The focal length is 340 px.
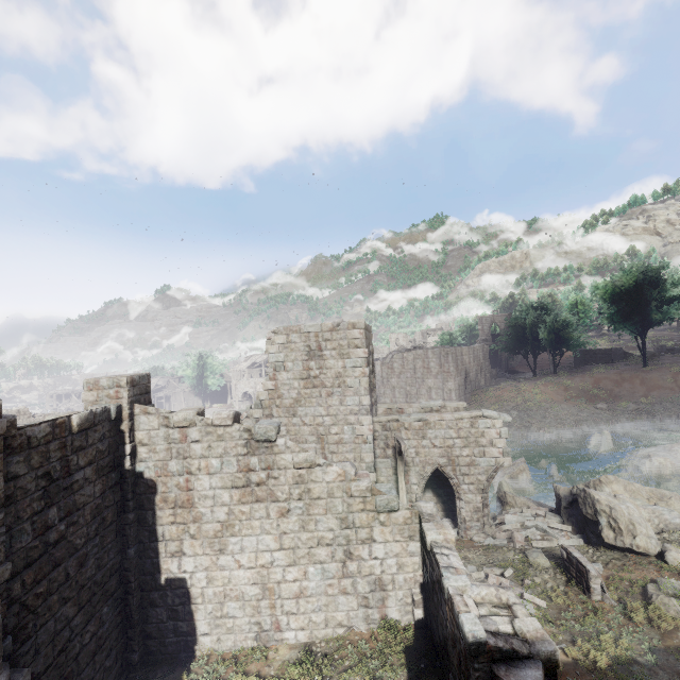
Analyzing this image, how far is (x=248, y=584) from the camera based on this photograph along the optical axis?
33.3ft

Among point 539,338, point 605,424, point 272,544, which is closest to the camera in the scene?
point 272,544

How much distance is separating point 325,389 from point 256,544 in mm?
6603

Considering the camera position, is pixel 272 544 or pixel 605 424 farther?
pixel 605 424

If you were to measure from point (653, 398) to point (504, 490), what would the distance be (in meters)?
28.2

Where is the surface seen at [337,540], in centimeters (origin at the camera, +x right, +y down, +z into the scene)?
(-8, 604, 1025)

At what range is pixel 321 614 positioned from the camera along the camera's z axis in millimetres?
10148

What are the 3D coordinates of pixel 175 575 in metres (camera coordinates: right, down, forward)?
(-4.90, 7.02, 10.15)

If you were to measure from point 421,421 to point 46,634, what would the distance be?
1332 cm

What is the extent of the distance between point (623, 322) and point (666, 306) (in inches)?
169

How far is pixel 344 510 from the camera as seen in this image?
10297 mm

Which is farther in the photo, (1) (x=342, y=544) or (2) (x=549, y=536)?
(2) (x=549, y=536)

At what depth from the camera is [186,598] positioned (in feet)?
33.3

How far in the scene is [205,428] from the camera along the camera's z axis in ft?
34.0

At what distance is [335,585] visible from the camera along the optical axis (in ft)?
33.4

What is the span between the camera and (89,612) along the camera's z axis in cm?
856

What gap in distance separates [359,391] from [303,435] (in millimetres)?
3236

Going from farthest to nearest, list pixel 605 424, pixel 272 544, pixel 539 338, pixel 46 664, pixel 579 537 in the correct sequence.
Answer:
pixel 539 338
pixel 605 424
pixel 579 537
pixel 272 544
pixel 46 664

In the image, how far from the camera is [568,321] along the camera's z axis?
149 feet

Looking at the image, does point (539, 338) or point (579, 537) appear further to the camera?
point (539, 338)

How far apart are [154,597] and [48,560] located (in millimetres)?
3966

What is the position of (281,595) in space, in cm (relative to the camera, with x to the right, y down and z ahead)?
(-176, 763, 1016)

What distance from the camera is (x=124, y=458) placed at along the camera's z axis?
1005 centimetres
